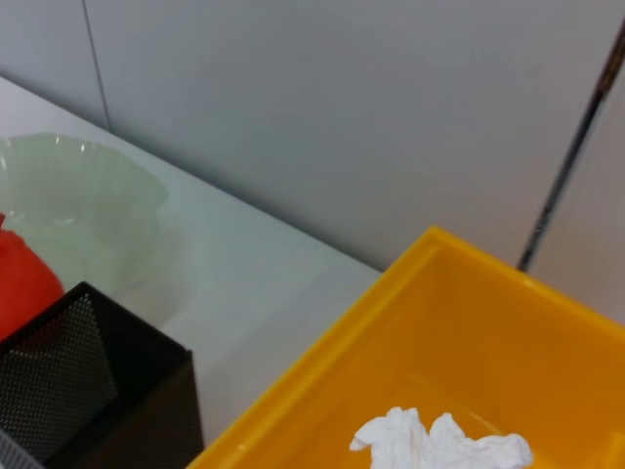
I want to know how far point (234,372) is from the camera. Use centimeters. Approx. 38.1cm.
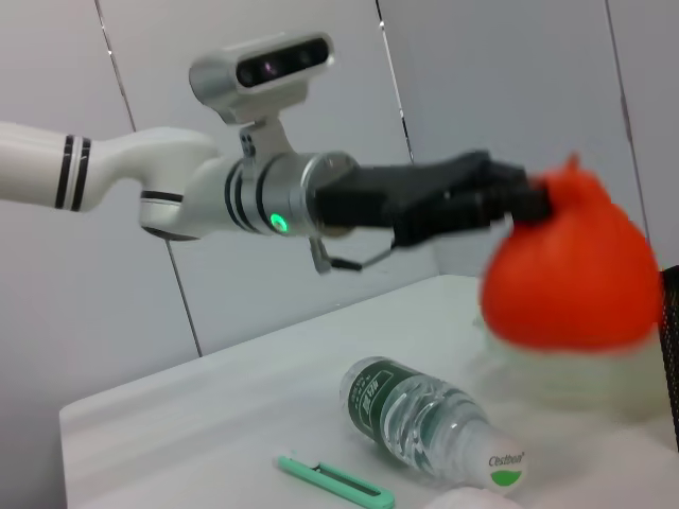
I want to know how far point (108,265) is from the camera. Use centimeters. Approx. 85.6cm.
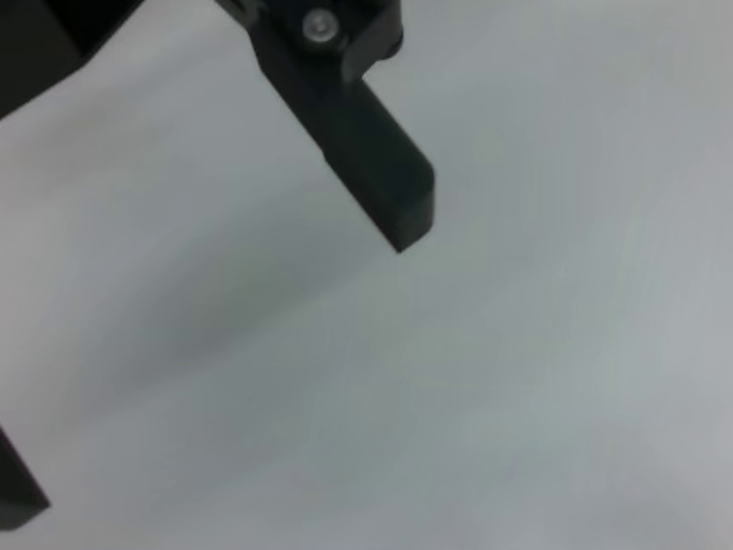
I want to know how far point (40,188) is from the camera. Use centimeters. Approx. 30.4cm.
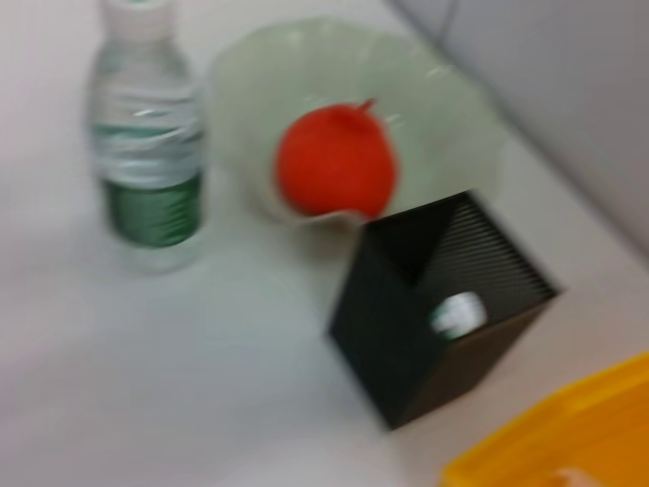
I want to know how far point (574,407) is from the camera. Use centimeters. Approx. 25.1cm.
